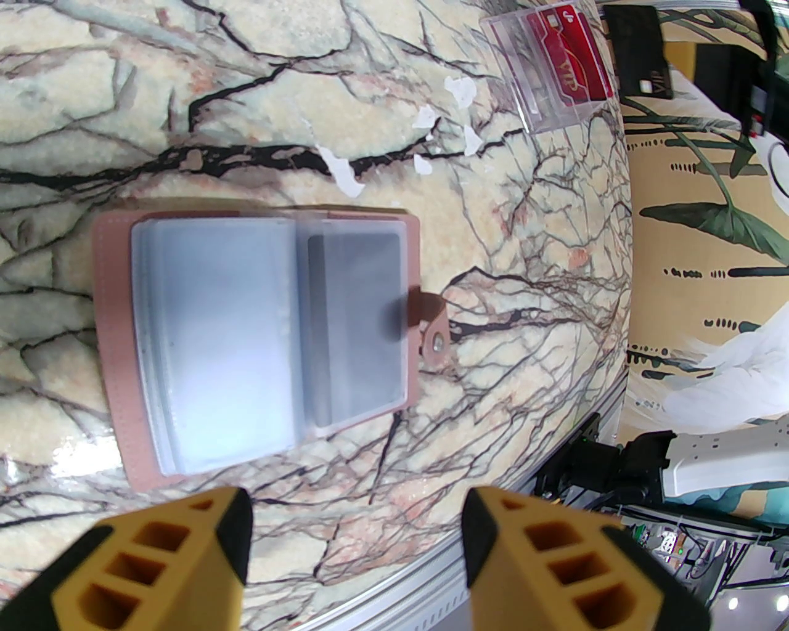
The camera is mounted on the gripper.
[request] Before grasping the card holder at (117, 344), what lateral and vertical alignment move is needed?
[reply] Left 7.5 cm, then up 1.4 cm
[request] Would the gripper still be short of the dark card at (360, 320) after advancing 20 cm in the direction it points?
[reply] No
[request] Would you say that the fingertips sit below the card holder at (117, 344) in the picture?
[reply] Yes
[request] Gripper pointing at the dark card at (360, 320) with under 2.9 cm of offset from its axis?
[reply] Yes
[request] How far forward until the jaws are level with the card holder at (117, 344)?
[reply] Roughly 4.5 cm
